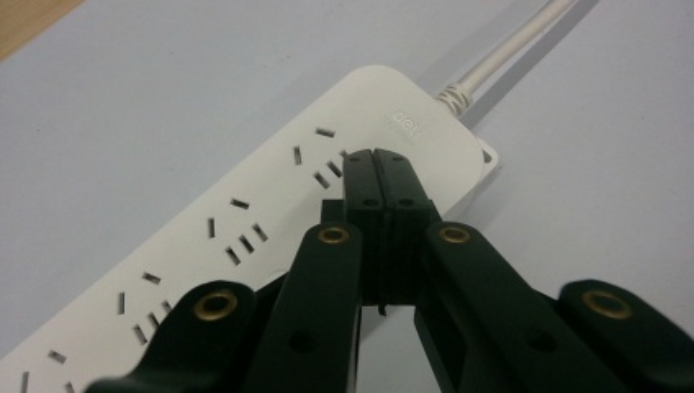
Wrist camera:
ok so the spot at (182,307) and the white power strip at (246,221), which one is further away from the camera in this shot white power strip at (246,221)
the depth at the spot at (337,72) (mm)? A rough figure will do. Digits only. 191
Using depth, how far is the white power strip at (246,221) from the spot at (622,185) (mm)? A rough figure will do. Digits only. 157
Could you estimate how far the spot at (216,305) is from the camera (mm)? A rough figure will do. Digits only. 64
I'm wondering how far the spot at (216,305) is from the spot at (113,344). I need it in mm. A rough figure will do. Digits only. 95
